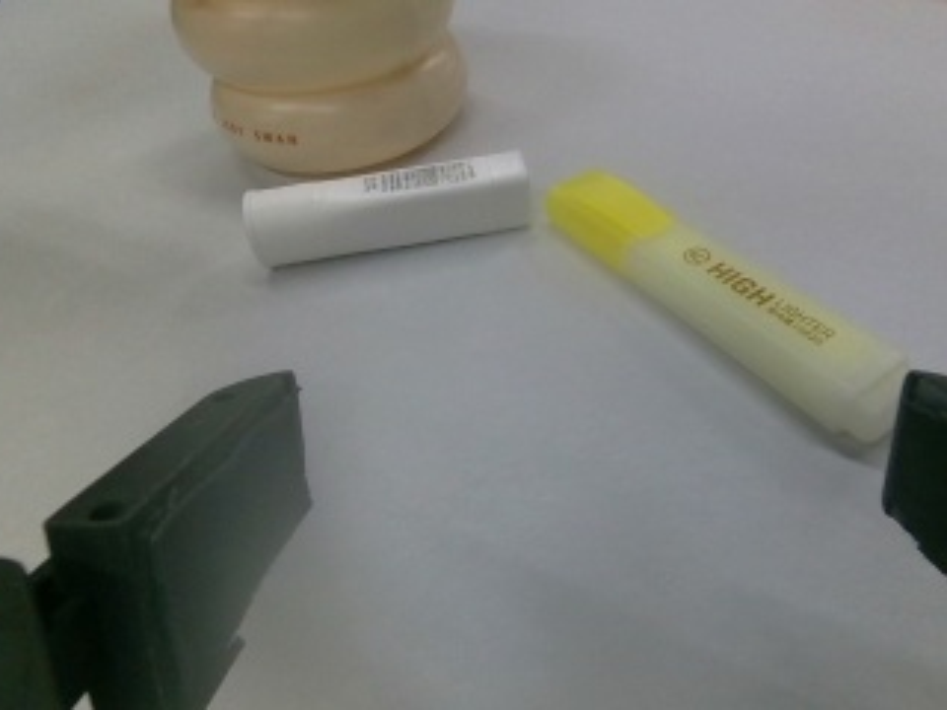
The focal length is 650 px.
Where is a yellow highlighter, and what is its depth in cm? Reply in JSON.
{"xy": [830, 365], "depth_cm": 14.3}
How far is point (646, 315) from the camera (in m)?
0.179
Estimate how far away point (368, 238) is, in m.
0.201
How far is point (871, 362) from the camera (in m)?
0.141
